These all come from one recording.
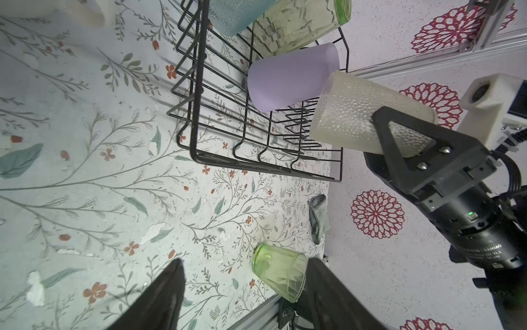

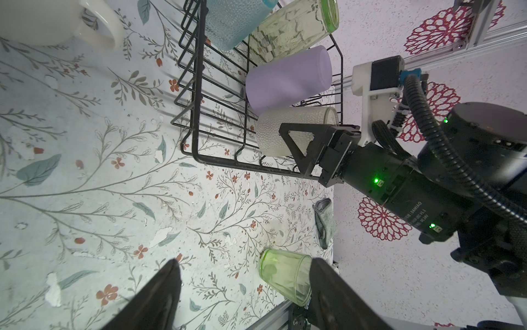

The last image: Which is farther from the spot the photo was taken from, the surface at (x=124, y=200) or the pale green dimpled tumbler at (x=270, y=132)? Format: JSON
{"answer": "pale green dimpled tumbler at (x=270, y=132)"}
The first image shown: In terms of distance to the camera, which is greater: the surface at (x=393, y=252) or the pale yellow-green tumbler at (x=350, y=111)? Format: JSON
{"answer": "surface at (x=393, y=252)"}
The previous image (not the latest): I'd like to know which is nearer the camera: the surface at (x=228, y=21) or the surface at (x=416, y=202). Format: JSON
{"answer": "surface at (x=416, y=202)"}
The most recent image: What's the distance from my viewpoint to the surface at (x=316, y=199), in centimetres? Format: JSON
{"answer_cm": 63.2}
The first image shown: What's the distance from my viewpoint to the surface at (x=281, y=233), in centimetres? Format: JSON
{"answer_cm": 48.5}
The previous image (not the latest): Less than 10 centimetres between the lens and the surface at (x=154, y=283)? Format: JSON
{"answer": true}
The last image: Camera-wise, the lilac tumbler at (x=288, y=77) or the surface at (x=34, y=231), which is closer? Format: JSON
{"answer": "surface at (x=34, y=231)"}
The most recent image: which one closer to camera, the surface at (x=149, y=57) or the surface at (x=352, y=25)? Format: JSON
{"answer": "surface at (x=149, y=57)"}
